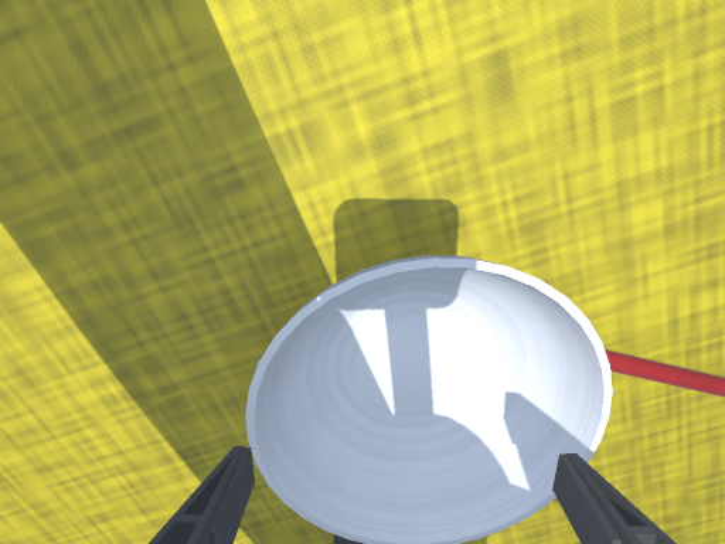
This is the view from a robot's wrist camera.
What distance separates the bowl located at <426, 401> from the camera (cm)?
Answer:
Around 18.2cm.
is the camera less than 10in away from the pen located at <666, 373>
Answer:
Yes.
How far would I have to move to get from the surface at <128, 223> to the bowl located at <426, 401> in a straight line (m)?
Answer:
Around 0.153m.
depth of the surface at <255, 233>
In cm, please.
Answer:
Around 15.3cm.
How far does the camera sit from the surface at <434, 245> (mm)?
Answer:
Around 158mm.
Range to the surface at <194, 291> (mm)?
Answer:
Around 162mm.
